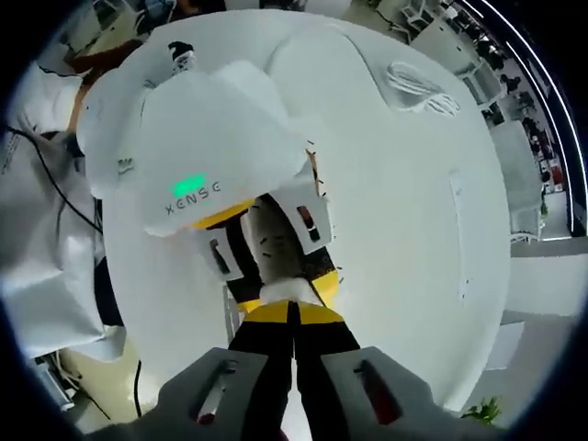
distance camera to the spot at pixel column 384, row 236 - 0.24 m
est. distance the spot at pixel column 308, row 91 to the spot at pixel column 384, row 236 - 0.23 m
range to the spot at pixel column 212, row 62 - 0.20 m
